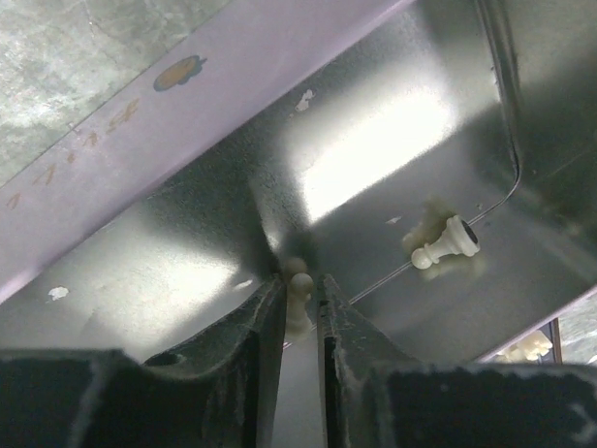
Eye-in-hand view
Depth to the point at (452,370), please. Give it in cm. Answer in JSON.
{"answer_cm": 3.3}

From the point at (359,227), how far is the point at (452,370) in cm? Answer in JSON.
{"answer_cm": 11.2}

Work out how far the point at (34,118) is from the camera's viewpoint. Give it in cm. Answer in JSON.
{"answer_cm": 9.7}

